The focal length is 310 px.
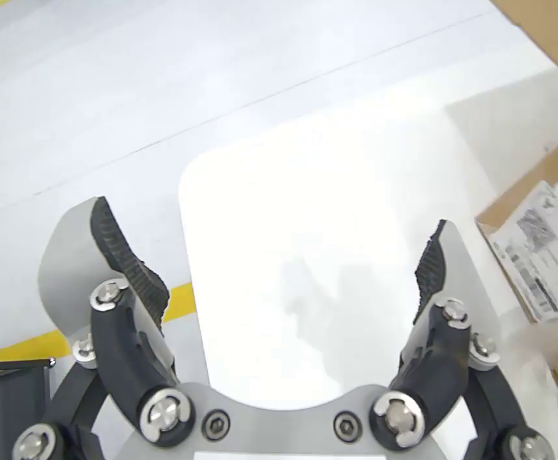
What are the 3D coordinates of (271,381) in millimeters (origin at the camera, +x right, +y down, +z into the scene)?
(-7, 132, 279)

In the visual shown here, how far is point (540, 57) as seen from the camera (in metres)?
0.322

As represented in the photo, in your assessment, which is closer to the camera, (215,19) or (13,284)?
(13,284)

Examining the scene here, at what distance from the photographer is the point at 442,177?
0.307 metres

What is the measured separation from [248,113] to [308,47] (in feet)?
1.252

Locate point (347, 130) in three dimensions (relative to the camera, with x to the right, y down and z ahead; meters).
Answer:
(0.076, -0.111, 0.342)

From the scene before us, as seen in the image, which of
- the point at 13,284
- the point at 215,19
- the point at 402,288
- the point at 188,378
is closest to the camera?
the point at 402,288

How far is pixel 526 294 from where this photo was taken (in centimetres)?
24.9

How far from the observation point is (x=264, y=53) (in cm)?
124.6

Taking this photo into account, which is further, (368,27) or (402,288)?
(368,27)

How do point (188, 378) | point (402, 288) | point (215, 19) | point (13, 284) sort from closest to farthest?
1. point (402, 288)
2. point (188, 378)
3. point (13, 284)
4. point (215, 19)

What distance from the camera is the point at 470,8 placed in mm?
1130

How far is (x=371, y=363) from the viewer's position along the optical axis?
0.271 metres

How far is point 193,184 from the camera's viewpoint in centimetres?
35.6

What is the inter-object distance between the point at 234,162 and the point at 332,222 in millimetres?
132

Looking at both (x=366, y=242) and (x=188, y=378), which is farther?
(x=188, y=378)

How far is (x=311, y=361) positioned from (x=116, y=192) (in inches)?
44.59

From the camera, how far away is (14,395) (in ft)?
3.232

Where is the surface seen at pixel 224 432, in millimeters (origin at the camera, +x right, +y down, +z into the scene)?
(-9, 35, 55)

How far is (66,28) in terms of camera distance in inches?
60.92

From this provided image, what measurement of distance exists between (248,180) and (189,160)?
2.924 ft

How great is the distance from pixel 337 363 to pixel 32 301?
4.177 feet

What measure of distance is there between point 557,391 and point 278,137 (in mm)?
344
